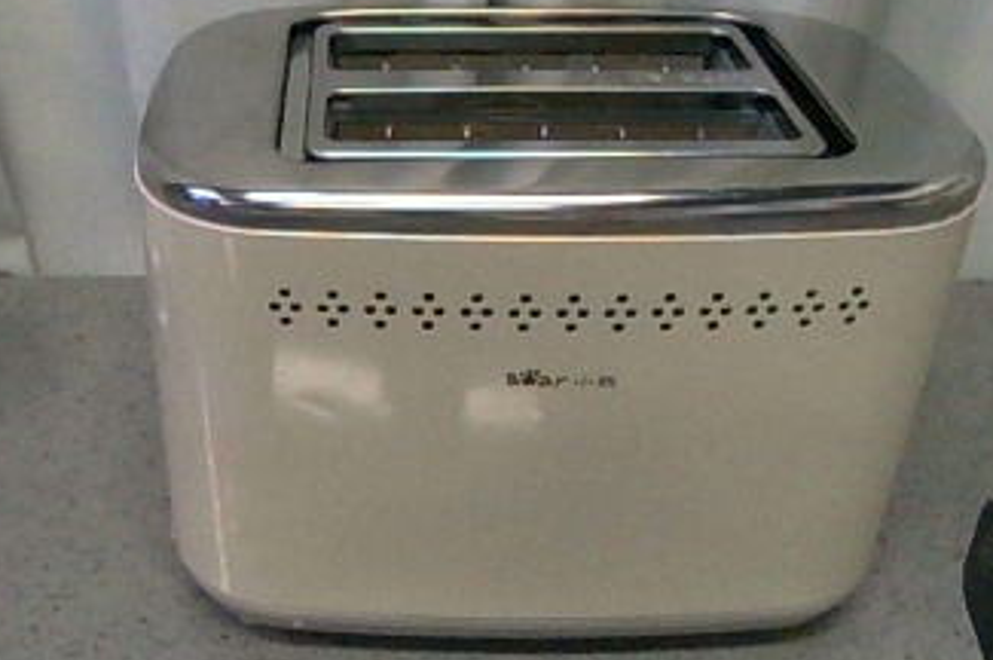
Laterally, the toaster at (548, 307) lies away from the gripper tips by 5 cm right.
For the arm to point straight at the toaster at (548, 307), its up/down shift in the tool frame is 11 cm down.
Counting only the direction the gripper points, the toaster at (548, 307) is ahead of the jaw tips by 21 cm.
